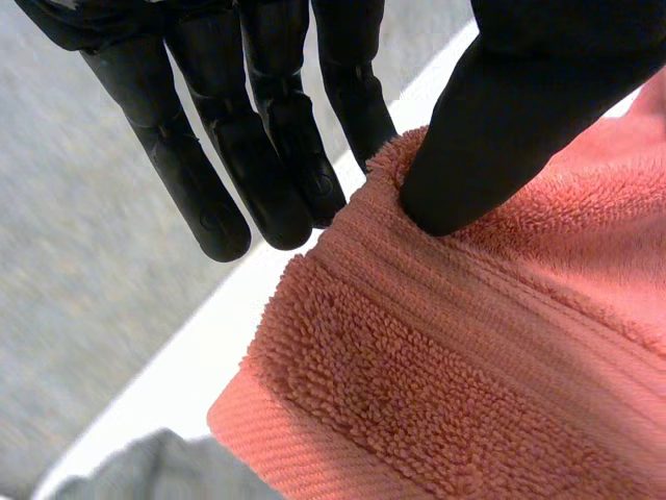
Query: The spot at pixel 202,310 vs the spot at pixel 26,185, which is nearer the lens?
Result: The spot at pixel 26,185
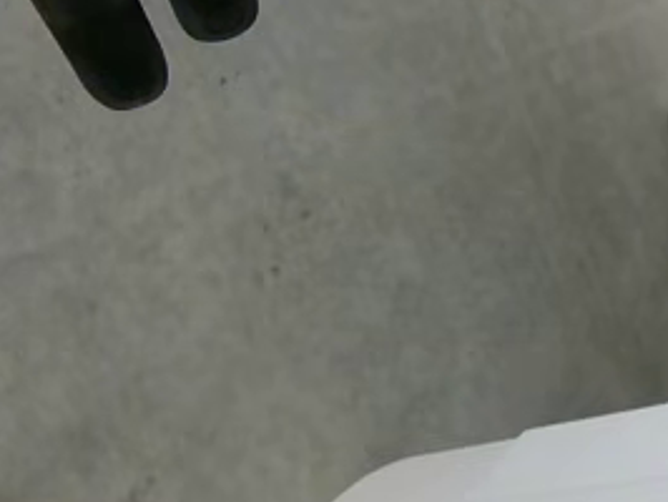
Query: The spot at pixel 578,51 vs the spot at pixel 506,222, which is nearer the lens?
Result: The spot at pixel 506,222
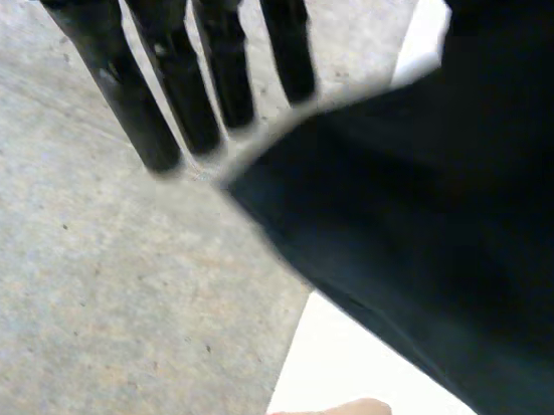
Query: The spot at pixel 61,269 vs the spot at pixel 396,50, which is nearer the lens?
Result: The spot at pixel 61,269
